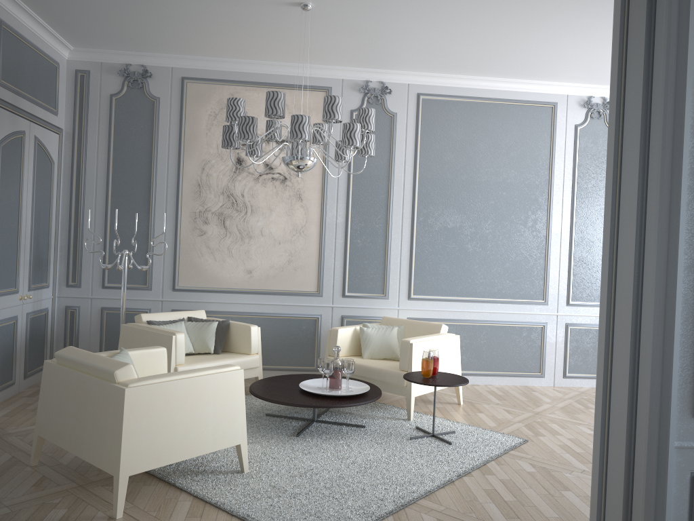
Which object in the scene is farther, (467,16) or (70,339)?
(70,339)

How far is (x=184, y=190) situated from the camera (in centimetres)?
518

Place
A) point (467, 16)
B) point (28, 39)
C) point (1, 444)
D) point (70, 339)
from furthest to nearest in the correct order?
point (70, 339) > point (28, 39) > point (467, 16) > point (1, 444)

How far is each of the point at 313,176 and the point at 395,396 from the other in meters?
1.99

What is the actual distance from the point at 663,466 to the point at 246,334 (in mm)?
3315

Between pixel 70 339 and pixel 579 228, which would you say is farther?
pixel 579 228

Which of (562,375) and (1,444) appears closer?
(1,444)

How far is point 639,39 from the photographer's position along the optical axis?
188 centimetres

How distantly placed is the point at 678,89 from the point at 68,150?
4729 mm

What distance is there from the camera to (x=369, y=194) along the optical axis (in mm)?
5318

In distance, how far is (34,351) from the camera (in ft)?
15.5

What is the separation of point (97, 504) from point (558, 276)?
4240 mm

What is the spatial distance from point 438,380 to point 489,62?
268cm

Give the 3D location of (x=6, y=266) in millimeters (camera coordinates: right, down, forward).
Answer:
(-2372, 113, 4185)

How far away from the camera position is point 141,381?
2668 mm

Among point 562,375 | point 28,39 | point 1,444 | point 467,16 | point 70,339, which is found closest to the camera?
point 1,444

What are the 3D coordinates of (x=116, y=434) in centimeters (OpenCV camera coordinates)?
(-99, 79, 259)

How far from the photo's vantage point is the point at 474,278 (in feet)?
17.7

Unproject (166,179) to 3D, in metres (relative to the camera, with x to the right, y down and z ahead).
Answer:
(-1.55, -0.61, 5.17)

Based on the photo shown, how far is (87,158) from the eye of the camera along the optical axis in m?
5.10

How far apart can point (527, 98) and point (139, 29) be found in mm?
3337

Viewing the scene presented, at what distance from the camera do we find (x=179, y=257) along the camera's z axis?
5184 mm

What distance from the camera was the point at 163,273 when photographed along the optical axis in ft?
17.0
